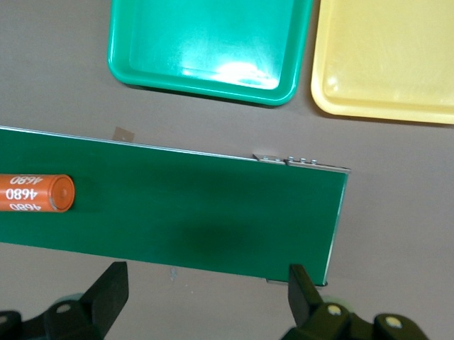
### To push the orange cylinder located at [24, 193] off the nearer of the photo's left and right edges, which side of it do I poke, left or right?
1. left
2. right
2

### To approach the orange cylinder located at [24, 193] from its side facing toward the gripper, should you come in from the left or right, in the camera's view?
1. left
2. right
2

